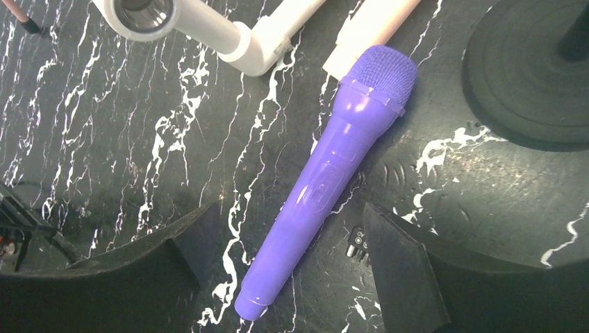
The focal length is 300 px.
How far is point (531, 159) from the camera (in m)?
0.187
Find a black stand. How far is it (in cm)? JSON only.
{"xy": [526, 57], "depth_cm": 17.8}
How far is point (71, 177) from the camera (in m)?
0.428
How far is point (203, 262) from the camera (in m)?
0.123
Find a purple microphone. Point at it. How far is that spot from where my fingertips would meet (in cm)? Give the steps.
Where the fingertips would meet: at (291, 208), depth ≈ 14.9 cm
Purple microphone: at (377, 83), depth ≈ 18.8 cm
Ahead = object depth − fingertip depth = 18.8 − 14.9 = 3.9 cm
Right of the fingertips ≈ 5.3 cm
Down from the fingertips ≈ -7.3 cm
Total distance = √(ahead² + right² + down²) = √(3.9² + 5.3² + (-7.3)²) = 9.8 cm
